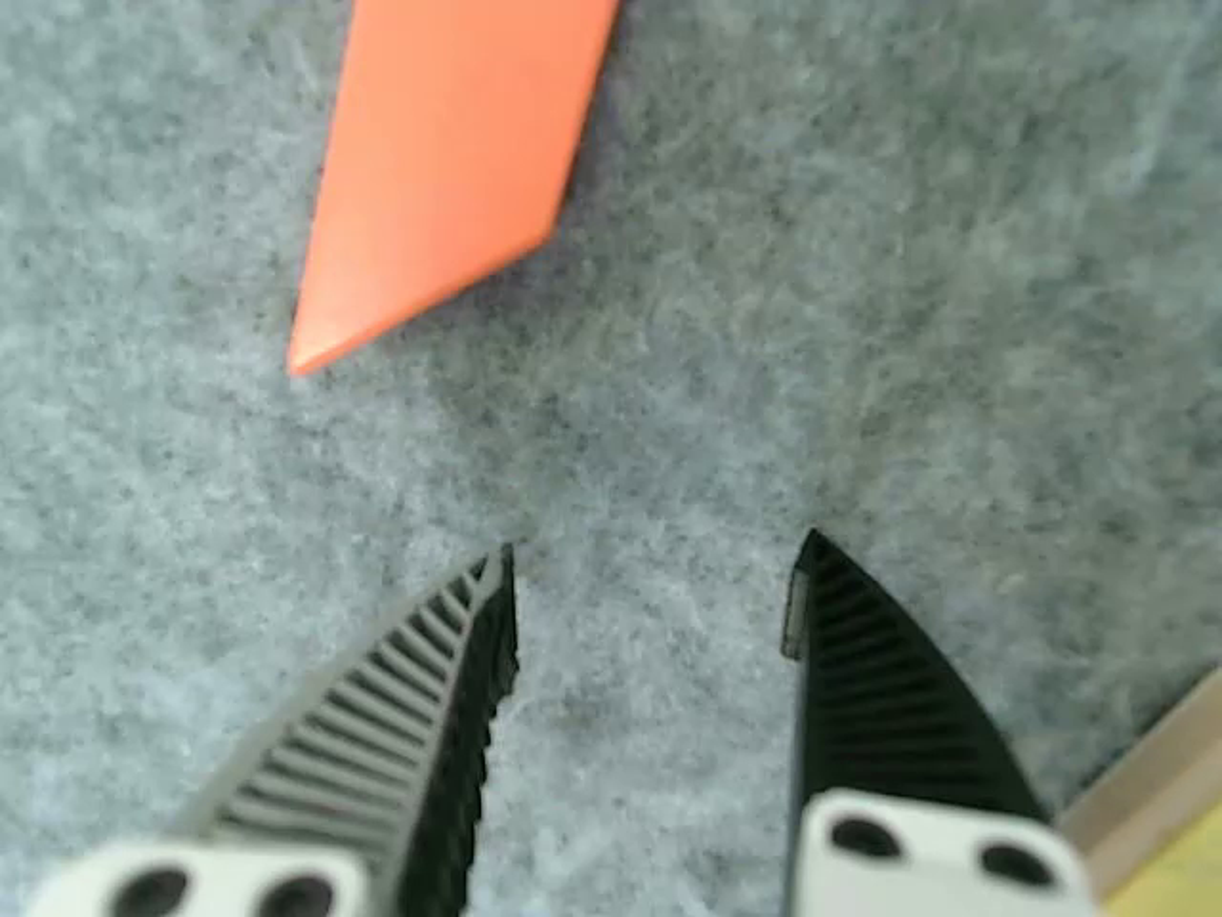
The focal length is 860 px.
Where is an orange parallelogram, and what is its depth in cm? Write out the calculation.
Location: (464, 94)
Edges: (326, 162), (558, 206)
Size in pixels = sqrt((558 - 326)**2 + (206 - 162)**2) = 236 px
Real size ~ 2.5 cm
Depth = focal length * real size / size in pixels = 860 * 2.5 / 236 = 9.1 cm
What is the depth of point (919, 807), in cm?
7.5
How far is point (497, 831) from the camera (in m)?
0.146
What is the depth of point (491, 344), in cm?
11.2
